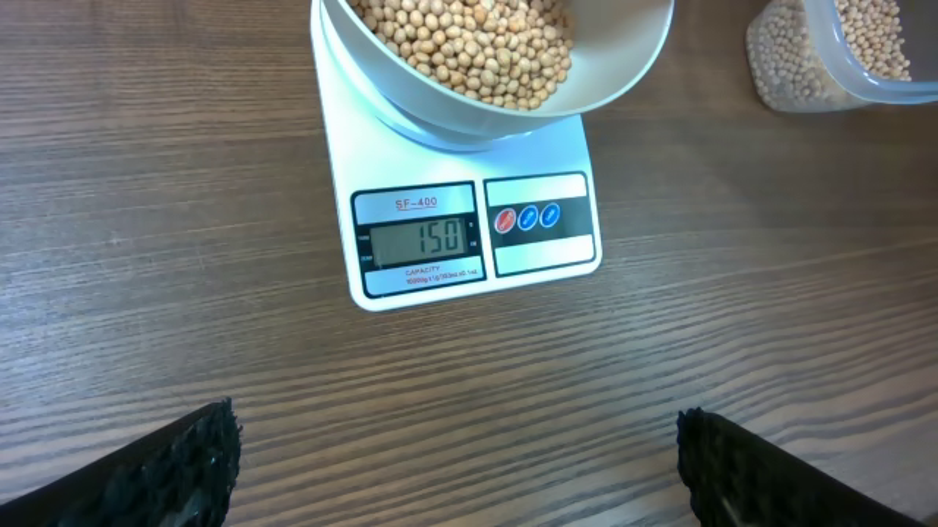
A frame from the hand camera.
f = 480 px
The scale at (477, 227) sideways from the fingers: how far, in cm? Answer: My estimate is 0.4 centimetres right.
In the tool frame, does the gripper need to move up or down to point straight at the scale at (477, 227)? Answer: It's down in the gripper's frame.
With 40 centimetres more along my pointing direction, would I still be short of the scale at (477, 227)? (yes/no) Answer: no
